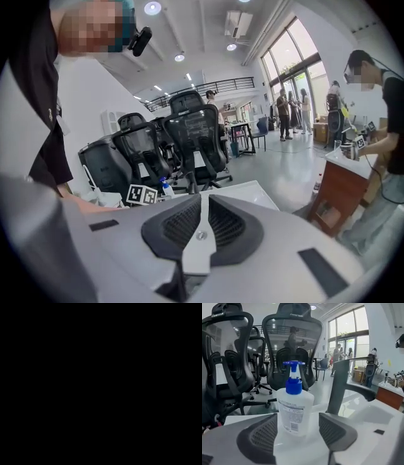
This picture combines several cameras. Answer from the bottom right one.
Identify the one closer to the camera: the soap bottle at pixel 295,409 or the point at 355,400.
The soap bottle at pixel 295,409, I think.

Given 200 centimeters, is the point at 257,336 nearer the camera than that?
yep

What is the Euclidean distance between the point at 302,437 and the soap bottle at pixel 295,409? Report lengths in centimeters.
~9.1 centimeters

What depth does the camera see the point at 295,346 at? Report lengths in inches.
About 20.9 inches from the camera.

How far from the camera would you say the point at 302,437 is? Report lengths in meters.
It's 0.139 meters away.

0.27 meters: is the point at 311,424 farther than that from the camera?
nope

